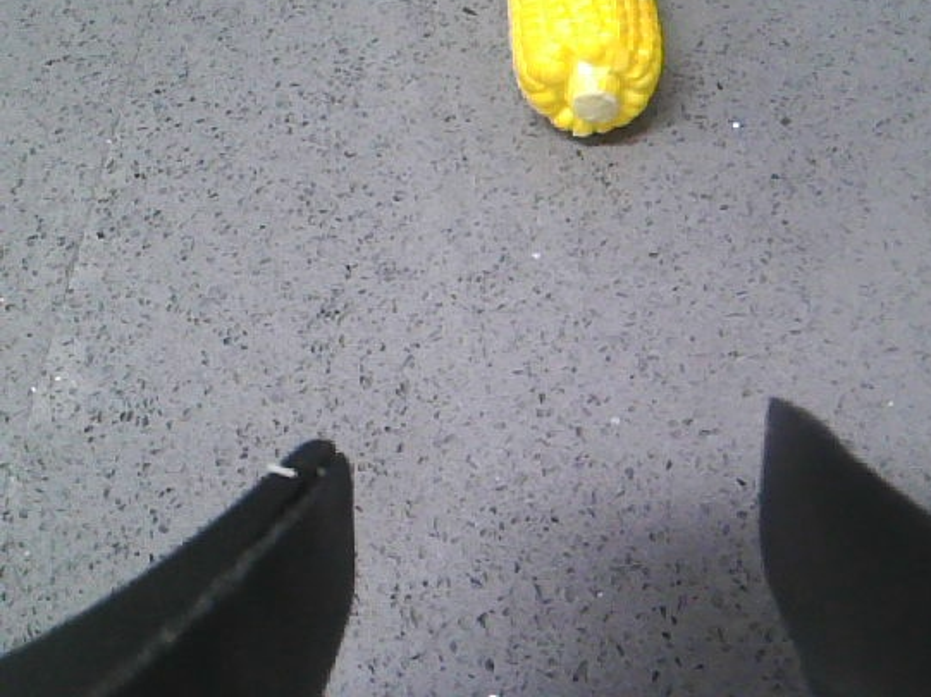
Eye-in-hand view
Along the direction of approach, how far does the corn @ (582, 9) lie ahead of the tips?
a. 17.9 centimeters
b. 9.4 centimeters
a

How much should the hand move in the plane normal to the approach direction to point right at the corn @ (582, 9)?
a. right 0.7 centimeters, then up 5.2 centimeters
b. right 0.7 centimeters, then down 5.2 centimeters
a

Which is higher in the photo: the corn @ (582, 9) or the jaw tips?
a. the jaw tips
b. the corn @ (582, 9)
b

